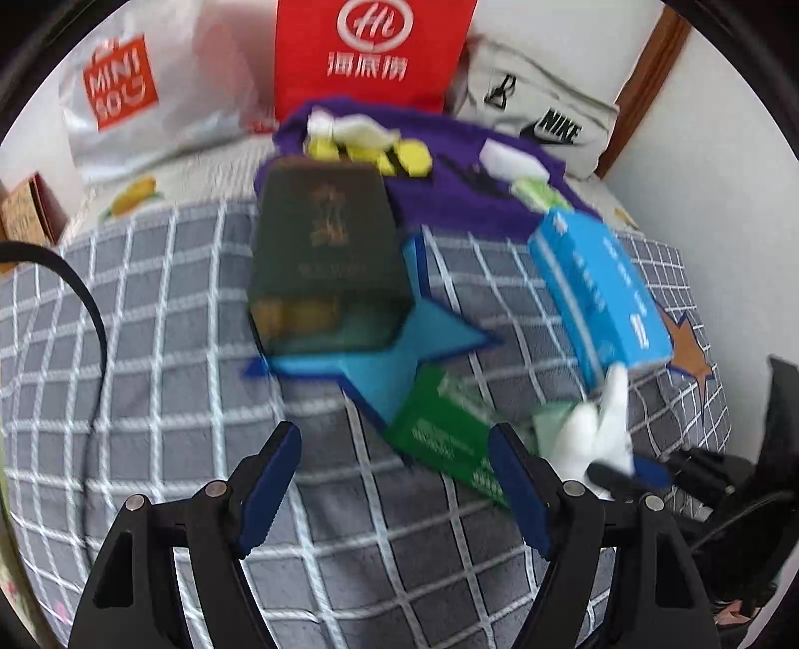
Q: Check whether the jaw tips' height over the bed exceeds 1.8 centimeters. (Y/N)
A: Y.
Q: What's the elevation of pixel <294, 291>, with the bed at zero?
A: 5.9 centimeters.
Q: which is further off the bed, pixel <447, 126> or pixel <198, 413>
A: Pixel <447, 126>.
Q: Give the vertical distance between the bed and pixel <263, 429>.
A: 0.0 centimeters.
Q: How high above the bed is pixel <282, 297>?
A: 5.8 centimeters.
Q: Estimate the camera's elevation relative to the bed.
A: 16.8 centimeters.
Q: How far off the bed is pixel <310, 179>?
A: 6.2 centimeters.
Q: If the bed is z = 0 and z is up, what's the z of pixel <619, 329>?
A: 5.2 centimeters.
